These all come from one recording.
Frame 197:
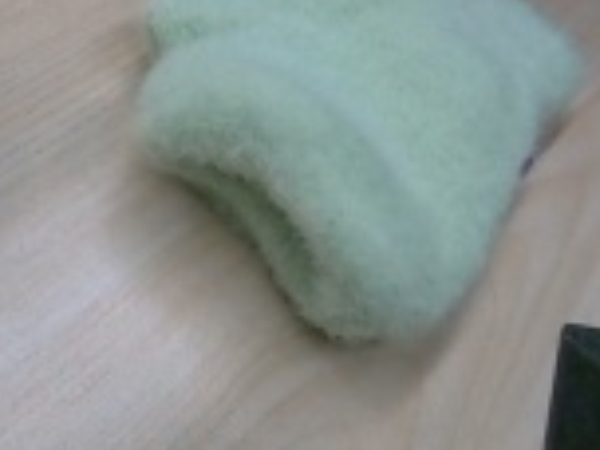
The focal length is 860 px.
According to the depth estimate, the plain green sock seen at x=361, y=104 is 16.5 cm from the camera.
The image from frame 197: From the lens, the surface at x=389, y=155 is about 15.8 cm away.
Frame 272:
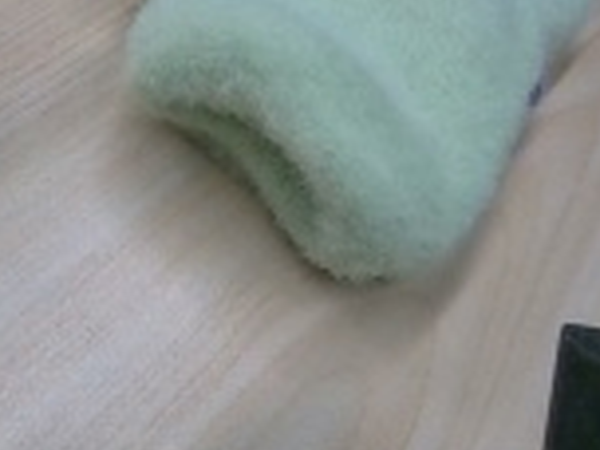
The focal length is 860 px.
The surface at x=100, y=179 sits 15.4 cm from the camera.
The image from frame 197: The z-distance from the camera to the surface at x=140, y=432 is 13.6 cm.
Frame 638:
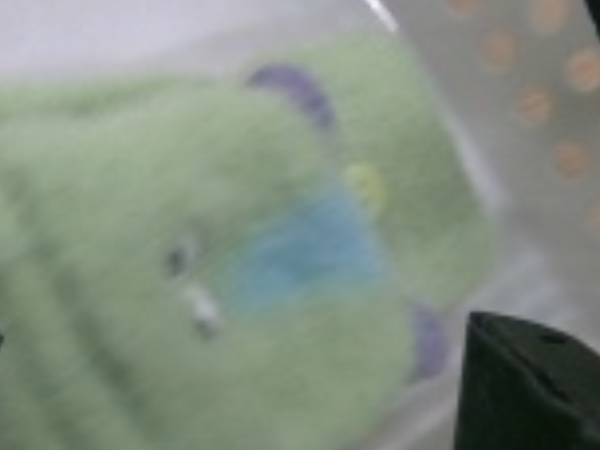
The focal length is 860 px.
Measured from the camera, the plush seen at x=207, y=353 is 12.4 cm away.
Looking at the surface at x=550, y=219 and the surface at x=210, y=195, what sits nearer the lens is the surface at x=210, y=195.
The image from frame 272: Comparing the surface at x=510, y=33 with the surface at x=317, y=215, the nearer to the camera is the surface at x=317, y=215.
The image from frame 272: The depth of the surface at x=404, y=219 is 14.1 cm.
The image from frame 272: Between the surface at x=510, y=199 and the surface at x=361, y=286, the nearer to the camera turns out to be the surface at x=361, y=286.
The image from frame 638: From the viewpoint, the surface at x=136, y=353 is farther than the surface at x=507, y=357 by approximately 2.7 cm.
